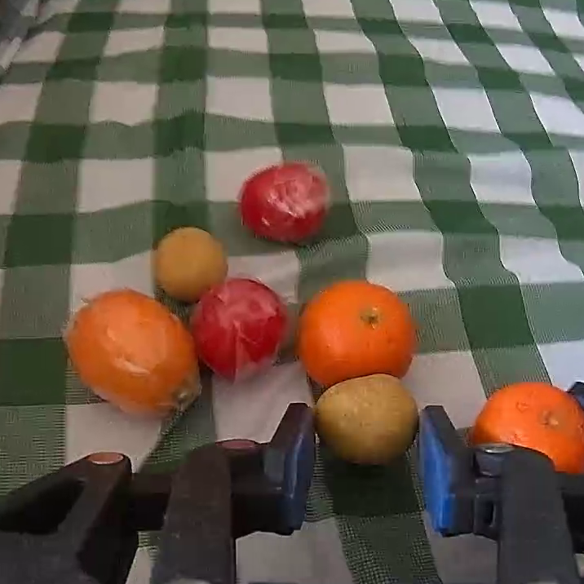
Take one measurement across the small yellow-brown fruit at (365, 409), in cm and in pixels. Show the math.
Real size ≈ 2.3 cm
Edges: (360, 377), (375, 465)
Apparent size = sqrt((375 - 360)^2 + (465 - 377)^2) = 89 px
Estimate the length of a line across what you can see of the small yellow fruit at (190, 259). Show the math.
Real size ≈ 2.8 cm
Edges: (156, 287), (218, 239)
Apparent size = sqrt((218 - 156)^2 + (287 - 239)^2) = 78 px
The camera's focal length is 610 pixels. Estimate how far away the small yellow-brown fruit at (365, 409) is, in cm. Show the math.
Distance from the camera = focal length * real size / apparent size = 610 * 2.3 / 89 = 15.8 cm
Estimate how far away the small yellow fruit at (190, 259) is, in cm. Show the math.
Distance from the camera = focal length * real size / apparent size = 610 * 2.8 / 78 = 21.9 cm
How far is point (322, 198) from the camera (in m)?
0.234
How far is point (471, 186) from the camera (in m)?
0.285
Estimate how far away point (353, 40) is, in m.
0.348
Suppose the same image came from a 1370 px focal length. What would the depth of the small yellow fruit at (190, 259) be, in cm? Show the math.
Distance from the camera = focal length * real size / apparent size = 1370 * 2.8 / 78 = 49.2 cm
